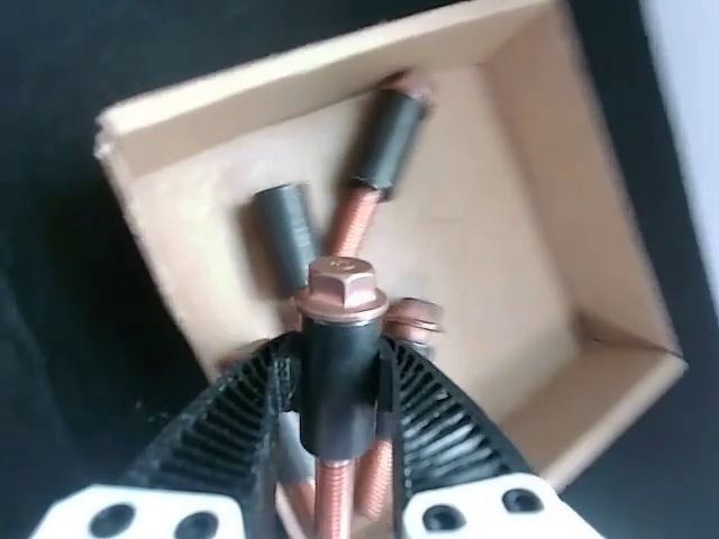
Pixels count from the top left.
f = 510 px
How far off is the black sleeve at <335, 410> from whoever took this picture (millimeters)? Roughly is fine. About 118 millimeters.
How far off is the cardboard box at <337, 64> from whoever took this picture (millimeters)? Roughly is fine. About 150 millimeters.
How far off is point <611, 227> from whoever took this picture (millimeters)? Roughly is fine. About 219 millimeters.
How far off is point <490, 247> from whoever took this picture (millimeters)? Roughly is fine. About 219 millimeters.
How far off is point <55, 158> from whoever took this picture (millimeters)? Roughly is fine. About 150 millimeters.
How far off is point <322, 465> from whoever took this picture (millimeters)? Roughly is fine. About 124 millimeters.
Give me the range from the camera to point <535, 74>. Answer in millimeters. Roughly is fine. About 210 millimeters.
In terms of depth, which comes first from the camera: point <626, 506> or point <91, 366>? Point <91, 366>.
